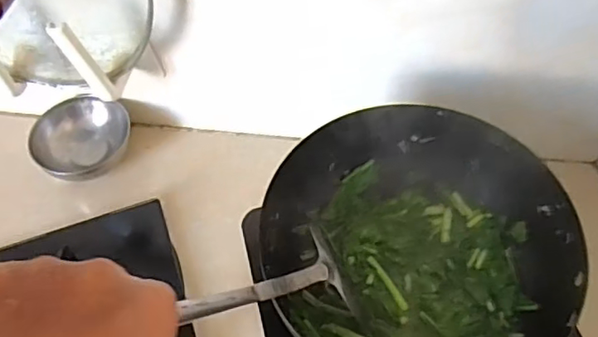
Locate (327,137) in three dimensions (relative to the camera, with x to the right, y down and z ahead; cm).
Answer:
(3.0, -3.3, 60.9)

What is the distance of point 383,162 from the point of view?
23.77 inches

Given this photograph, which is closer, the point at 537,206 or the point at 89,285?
the point at 89,285

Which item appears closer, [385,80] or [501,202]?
[501,202]

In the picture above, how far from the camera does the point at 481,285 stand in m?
0.521

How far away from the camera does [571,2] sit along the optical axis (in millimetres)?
507

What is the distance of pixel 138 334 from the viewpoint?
8.48 inches

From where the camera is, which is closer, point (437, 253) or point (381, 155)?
point (437, 253)

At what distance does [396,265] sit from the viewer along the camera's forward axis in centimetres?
54.1

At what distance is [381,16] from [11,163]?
0.478 metres

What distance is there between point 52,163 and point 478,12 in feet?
1.643

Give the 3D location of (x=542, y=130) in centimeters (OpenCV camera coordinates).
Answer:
(27.6, -4.3, 65.7)

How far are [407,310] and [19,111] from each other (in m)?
0.589

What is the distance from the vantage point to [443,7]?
53.9 cm

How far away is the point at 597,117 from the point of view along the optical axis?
62.9 cm

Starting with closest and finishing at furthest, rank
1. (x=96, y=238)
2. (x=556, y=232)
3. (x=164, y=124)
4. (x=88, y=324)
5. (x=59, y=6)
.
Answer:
(x=88, y=324)
(x=556, y=232)
(x=59, y=6)
(x=164, y=124)
(x=96, y=238)

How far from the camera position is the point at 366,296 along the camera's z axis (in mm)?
518

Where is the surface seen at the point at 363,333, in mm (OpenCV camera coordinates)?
(56, 142, 505)

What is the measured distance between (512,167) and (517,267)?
3.62 inches

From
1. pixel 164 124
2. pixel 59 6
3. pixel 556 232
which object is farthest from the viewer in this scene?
pixel 164 124

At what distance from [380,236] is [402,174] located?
7.7 centimetres

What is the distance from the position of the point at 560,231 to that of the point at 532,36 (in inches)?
7.27

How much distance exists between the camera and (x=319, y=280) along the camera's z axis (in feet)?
1.389
